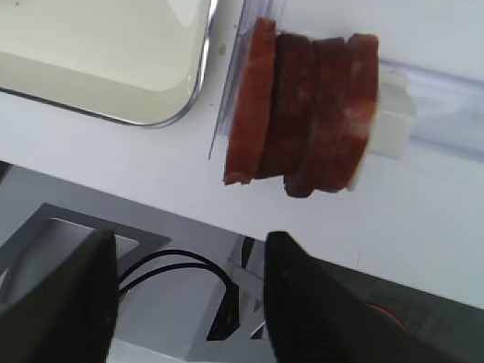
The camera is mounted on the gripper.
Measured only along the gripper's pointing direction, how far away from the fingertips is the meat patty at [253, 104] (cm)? 4.8
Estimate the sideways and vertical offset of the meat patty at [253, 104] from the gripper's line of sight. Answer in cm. right 2.2 / up 3.0
